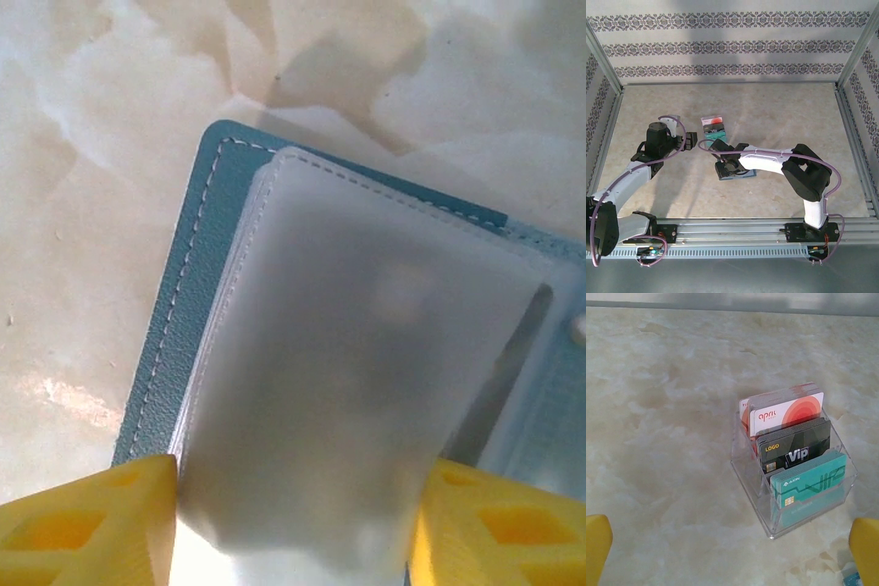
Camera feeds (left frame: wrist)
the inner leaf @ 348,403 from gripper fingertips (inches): 1
